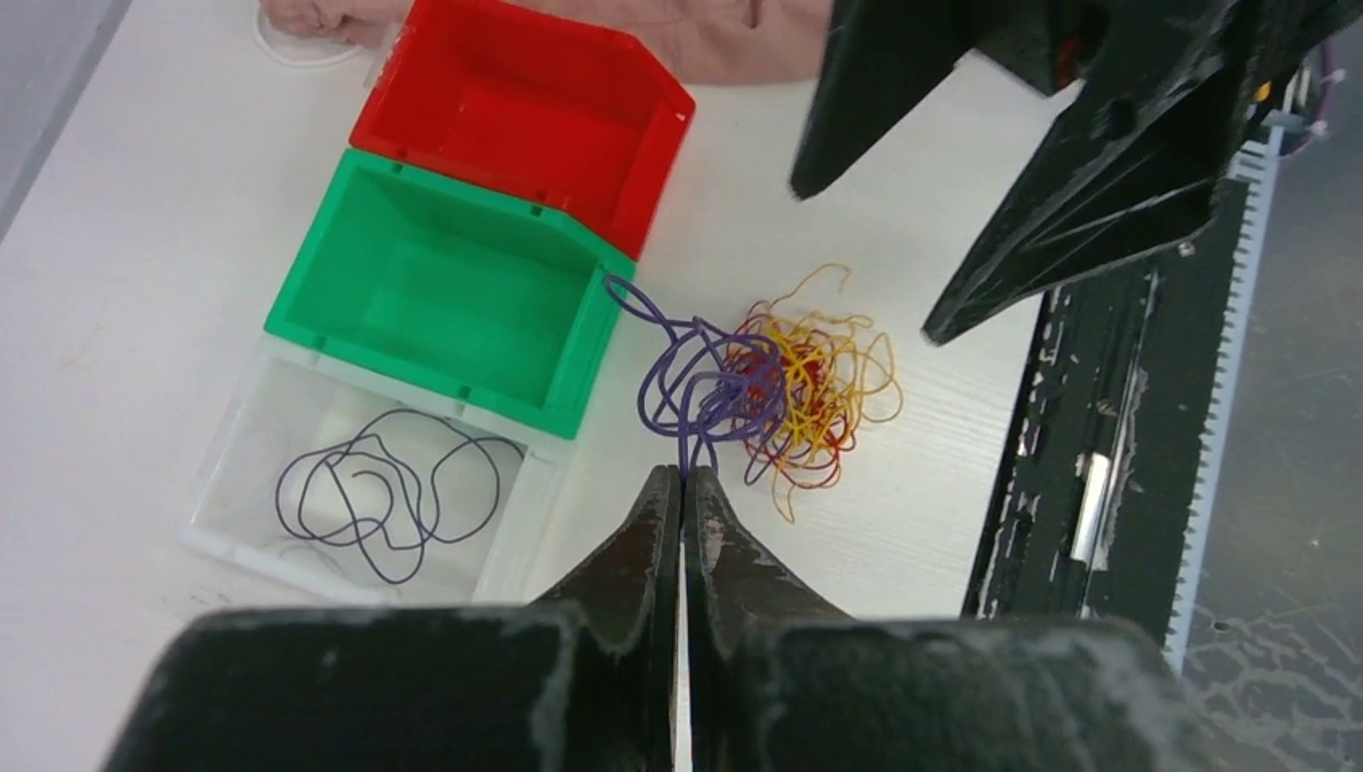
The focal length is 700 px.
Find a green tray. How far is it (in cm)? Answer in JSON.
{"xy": [442, 290], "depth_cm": 47.2}
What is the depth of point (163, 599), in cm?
43.9
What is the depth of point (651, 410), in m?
0.457
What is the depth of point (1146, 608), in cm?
42.9
